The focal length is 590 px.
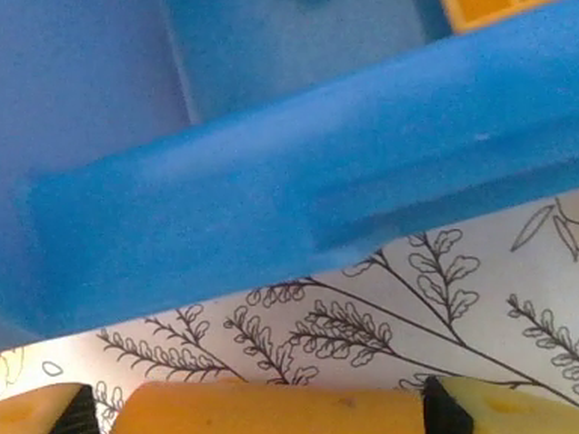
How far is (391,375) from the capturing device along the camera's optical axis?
103mm

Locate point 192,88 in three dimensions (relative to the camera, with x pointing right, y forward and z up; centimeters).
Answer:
(-1.8, 10.5, 2.3)

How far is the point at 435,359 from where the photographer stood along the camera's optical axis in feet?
0.33

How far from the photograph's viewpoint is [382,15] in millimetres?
98

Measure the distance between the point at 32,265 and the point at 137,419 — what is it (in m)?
0.04

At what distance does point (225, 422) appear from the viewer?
82mm

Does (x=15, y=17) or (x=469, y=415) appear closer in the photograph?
(x=15, y=17)

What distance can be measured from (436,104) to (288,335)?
0.07 meters

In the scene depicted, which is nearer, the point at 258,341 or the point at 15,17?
the point at 15,17

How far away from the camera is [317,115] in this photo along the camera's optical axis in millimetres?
49

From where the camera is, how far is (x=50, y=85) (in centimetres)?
6.2

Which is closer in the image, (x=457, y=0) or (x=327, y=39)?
(x=457, y=0)

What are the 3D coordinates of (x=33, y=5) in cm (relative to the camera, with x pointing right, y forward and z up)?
(-2.9, 6.3, 2.4)

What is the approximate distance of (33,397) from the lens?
83 mm

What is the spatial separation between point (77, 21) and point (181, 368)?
0.218 feet

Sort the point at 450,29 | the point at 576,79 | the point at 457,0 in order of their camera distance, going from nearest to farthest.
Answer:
the point at 576,79 → the point at 457,0 → the point at 450,29

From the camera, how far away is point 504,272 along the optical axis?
99mm

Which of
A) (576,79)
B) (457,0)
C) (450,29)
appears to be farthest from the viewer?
(450,29)

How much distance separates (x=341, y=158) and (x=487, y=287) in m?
0.06

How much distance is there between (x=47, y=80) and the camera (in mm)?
62

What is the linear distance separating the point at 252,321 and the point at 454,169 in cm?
6.7

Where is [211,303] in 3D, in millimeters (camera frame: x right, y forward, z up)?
(-14, 110, -16)
